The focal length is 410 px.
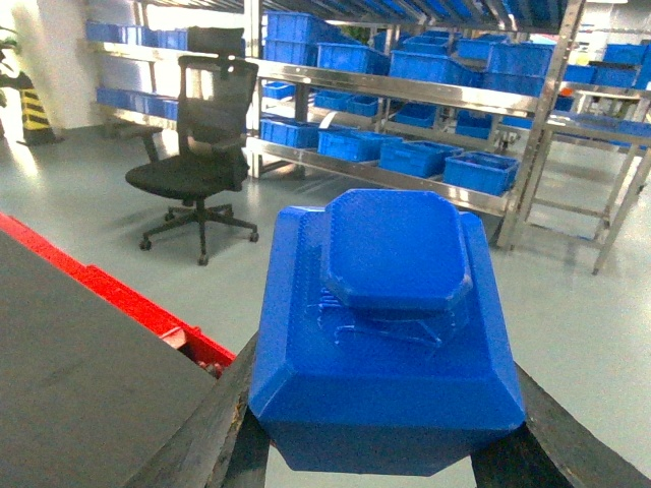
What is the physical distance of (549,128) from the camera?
2225mm

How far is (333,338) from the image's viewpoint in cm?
6.6

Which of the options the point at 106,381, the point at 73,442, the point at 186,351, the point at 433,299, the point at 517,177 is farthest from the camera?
the point at 517,177

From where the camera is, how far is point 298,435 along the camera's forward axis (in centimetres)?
7.3

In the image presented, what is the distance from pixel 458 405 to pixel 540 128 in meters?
2.525

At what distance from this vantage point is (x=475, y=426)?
0.067m

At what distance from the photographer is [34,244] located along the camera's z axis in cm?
67.6

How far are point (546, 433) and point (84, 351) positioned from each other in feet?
1.701

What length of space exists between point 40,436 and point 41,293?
0.843 ft

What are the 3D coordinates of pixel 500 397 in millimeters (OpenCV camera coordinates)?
(26, 22, 64)

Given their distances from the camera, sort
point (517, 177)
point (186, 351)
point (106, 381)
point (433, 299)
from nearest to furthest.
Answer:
point (433, 299) < point (106, 381) < point (186, 351) < point (517, 177)

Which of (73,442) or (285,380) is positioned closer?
(285,380)

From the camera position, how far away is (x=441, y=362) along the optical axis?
0.210ft

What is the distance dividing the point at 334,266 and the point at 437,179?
265.6 cm

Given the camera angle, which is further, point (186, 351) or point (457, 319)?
point (186, 351)

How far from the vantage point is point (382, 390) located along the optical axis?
6.4 centimetres

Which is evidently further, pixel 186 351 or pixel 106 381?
pixel 186 351

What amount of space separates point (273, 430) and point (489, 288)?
0.152ft

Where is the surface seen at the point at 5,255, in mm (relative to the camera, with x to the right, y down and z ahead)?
(-509, 4, 632)

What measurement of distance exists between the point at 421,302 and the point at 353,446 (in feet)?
0.110

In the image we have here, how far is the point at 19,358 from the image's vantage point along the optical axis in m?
0.448

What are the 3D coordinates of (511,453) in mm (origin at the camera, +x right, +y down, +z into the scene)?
(29, 33, 68)

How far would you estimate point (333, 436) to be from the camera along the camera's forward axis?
0.239 feet
